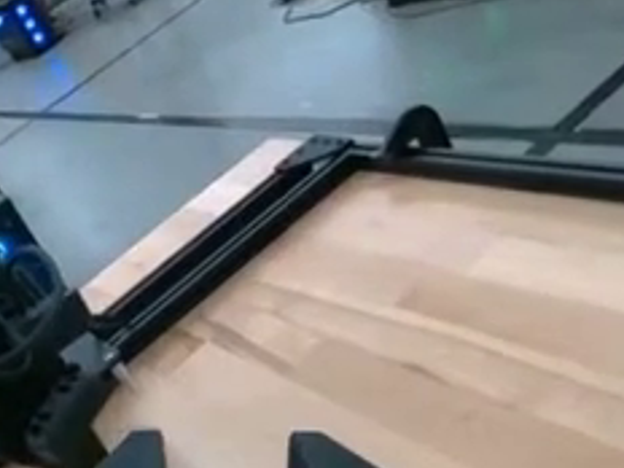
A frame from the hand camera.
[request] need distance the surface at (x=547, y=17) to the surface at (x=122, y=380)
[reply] I'd say 2.9 metres.
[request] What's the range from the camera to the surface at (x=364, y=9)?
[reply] 4.2 metres from the camera.
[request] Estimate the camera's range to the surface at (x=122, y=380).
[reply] Maybe 0.7 metres.
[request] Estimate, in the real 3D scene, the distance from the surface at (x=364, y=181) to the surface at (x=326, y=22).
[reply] Best guess: 3.6 metres.
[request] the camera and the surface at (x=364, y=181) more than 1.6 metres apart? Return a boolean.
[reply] false
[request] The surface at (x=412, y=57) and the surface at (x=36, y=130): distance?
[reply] I get 2.4 metres.
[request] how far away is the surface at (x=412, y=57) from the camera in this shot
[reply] It's roughly 3.5 metres from the lens.
